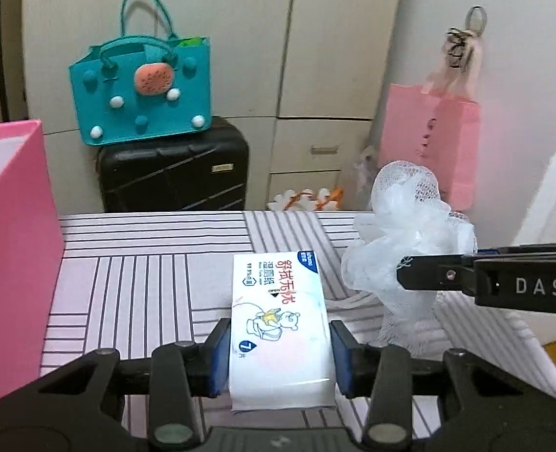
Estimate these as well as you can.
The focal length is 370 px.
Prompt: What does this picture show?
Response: A white package with a cartoon animal and blue writing sits between the fingers of a black gripper, with a striped surface, a teal bag, a black case and a pink bag beyond it.

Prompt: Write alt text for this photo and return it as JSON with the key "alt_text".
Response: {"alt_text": "A white package with a cartoon animal on it between black gripper fingers, above a striped surface with bags in the background"}

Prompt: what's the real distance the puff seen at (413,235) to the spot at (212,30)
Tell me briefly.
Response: I get 0.85 m.

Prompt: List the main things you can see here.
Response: White package, black gripper, teal bag, black case, pink bag, sheer white bundle, striped surface

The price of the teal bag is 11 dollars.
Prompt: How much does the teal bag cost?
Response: The teal bag costs 11 dollars.

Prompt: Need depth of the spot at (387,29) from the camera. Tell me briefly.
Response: I'd say 0.98 m.

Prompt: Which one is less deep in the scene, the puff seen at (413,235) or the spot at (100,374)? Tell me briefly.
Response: Pretty sure it's the spot at (100,374).

